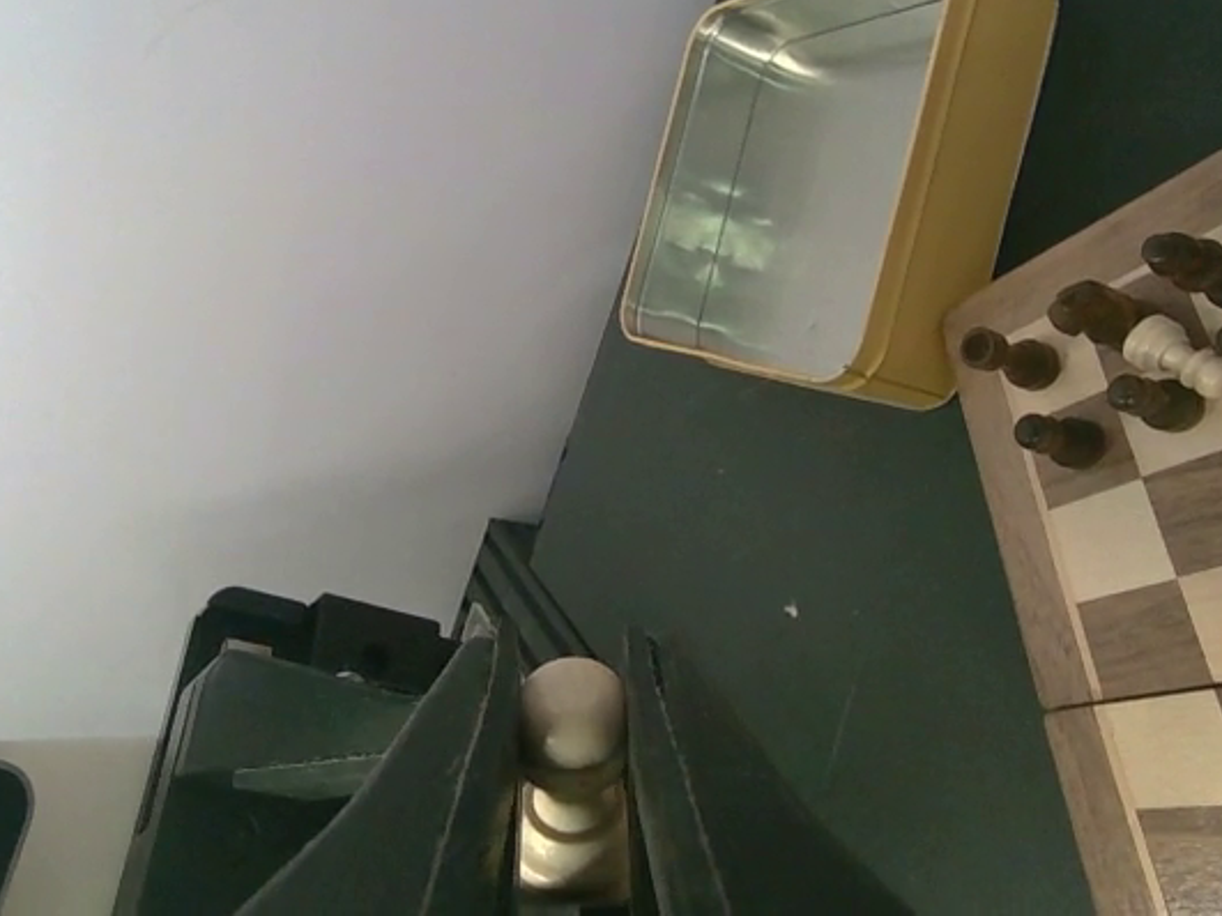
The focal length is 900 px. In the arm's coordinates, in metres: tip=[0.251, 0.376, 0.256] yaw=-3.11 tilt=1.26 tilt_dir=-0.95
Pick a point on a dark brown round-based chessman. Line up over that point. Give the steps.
Dark brown round-based chessman: pixel (1029, 362)
Going straight down, the gripper lands: right of the image
Error right in the image ~ -0.065 m
Error up in the image ~ 0.118 m
Image right, in the arm's axes = (cos(yaw), sin(yaw)) = (cos(-3.11), sin(-3.11)) = (-1.000, -0.032)
Image up, in the arm's axes = (-sin(yaw), cos(yaw)) = (0.032, -1.000)
Move = error right * image right + error up * image up = -0.065 * (-1.000, -0.032) + 0.118 * (0.032, -1.000) = (0.069, -0.116) m
Goal = tip + move = (0.251, 0.376) + (0.069, -0.116) = (0.320, 0.260) m
Length of the move = sqrt(0.069**2 + (-0.116)**2) = 0.135 m
Lined up before moving (within 0.02 m)? 0.135 >= 0.02, so no
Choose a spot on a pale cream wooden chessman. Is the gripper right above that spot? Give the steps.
Pale cream wooden chessman: pixel (1158, 346)
Going straight down, the gripper lands: right of the image
Error right in the image ~ -0.026 m
Error up in the image ~ 0.106 m
Image right, in the arm's axes = (cos(yaw), sin(yaw)) = (cos(-3.11), sin(-3.11)) = (-1.000, -0.032)
Image up, in the arm's axes = (-sin(yaw), cos(yaw)) = (0.032, -1.000)
Move = error right * image right + error up * image up = -0.026 * (-1.000, -0.032) + 0.106 * (0.032, -1.000) = (0.029, -0.105) m
Goal = tip + move = (0.251, 0.376) + (0.029, -0.105) = (0.280, 0.271) m
Length of the move = sqrt(0.029**2 + (-0.105)**2) = 0.109 m
Lined up (within 0.02 m)? 0.109 >= 0.02, so no
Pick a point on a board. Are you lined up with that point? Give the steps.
Board: pixel (1147, 560)
Going straight down, the gripper lands: right of the image
Error right in the image ~ -0.052 m
Error up in the image ~ 0.052 m
Image right, in the arm's axes = (cos(yaw), sin(yaw)) = (cos(-3.11), sin(-3.11)) = (-1.000, -0.032)
Image up, in the arm's axes = (-sin(yaw), cos(yaw)) = (0.032, -1.000)
Move = error right * image right + error up * image up = -0.052 * (-1.000, -0.032) + 0.052 * (0.032, -1.000) = (0.054, -0.050) m
Goal = tip + move = (0.251, 0.376) + (0.054, -0.050) = (0.305, 0.326) m
Length of the move = sqrt(0.054**2 + (-0.050)**2) = 0.074 m
Lined up (within 0.02 m)? 0.074 >= 0.02, so no
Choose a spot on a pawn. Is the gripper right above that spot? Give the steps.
Pawn: pixel (1071, 443)
Going straight down, the gripper lands: right of the image
Error right in the image ~ -0.058 m
Error up in the image ~ 0.088 m
Image right, in the arm's axes = (cos(yaw), sin(yaw)) = (cos(-3.11), sin(-3.11)) = (-1.000, -0.032)
Image up, in the arm's axes = (-sin(yaw), cos(yaw)) = (0.032, -1.000)
Move = error right * image right + error up * image up = -0.058 * (-1.000, -0.032) + 0.088 * (0.032, -1.000) = (0.061, -0.086) m
Goal = tip + move = (0.251, 0.376) + (0.061, -0.086) = (0.312, 0.290) m
Length of the move = sqrt(0.061**2 + (-0.086)**2) = 0.105 m
Lined up (within 0.02 m)? 0.105 >= 0.02, so no
